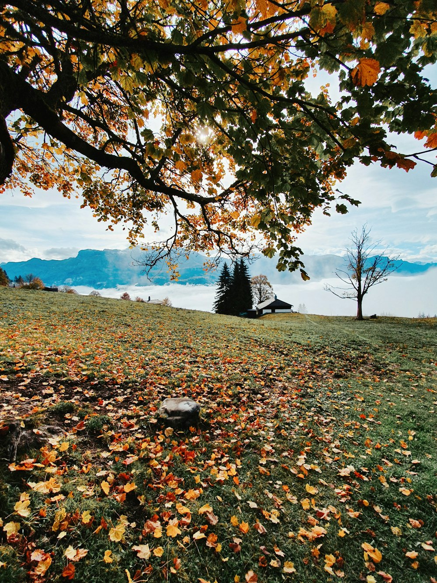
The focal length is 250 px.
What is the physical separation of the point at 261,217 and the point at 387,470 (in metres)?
4.43

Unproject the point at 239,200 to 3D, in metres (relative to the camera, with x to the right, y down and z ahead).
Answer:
(0.66, -2.89, 7.96)

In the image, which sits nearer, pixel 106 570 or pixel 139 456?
pixel 106 570

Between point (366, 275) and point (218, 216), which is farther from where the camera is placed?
point (366, 275)

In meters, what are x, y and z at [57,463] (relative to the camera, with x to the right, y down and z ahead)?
(-2.01, 2.15, 3.13)

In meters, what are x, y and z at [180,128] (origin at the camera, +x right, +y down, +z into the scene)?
(-0.52, -2.23, 3.42)

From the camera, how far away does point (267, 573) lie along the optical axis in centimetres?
248

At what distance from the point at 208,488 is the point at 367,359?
10.00m

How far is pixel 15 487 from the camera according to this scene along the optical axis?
2609 mm

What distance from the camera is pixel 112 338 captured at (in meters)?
10.2

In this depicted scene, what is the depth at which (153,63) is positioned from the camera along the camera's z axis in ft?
7.82

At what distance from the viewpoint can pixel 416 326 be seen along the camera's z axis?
77.4ft

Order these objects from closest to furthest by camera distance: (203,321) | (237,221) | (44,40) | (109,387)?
(44,40)
(109,387)
(237,221)
(203,321)

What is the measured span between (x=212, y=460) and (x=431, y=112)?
490 centimetres

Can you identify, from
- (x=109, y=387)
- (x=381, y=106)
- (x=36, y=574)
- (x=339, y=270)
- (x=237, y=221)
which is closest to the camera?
(x=36, y=574)

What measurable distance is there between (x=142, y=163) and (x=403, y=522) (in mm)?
7058

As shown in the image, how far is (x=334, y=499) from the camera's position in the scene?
11.3 ft

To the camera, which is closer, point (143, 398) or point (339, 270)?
point (143, 398)

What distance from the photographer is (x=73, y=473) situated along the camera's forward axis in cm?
305

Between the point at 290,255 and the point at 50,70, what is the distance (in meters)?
6.67

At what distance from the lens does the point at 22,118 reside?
5605 millimetres

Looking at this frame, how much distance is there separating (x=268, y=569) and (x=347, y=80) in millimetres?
5053

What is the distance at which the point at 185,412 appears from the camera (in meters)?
4.70
